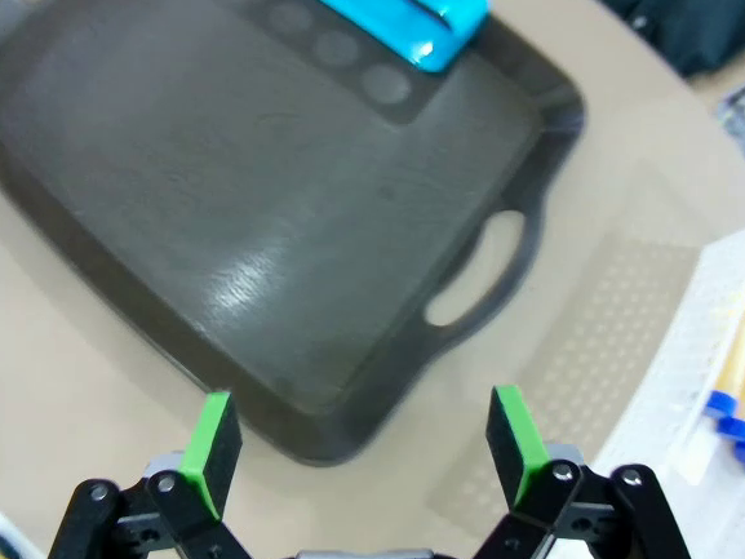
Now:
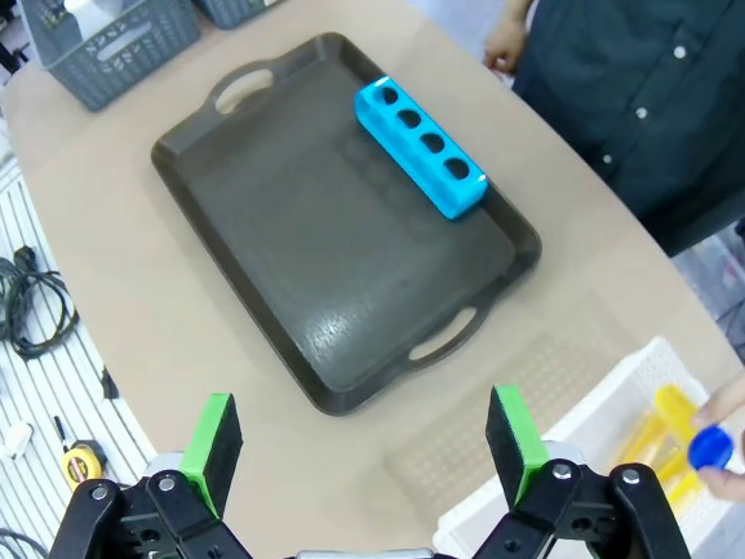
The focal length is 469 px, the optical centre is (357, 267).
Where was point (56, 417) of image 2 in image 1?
out of view
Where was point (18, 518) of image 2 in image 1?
out of view
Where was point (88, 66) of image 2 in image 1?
out of view
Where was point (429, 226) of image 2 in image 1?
[400, 91]
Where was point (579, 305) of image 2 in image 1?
[638, 182]
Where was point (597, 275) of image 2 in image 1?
[647, 137]
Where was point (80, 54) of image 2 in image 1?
out of view
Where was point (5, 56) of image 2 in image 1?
out of view
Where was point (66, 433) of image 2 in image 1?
out of view
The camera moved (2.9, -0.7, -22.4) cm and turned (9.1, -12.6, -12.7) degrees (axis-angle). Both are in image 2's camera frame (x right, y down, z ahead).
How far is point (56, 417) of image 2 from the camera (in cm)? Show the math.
In image 1: out of view, so can't triangulate
Depth ≈ 59.0 cm
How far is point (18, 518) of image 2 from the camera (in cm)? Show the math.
In image 1: out of view, so can't triangulate
Depth ≈ 54.5 cm
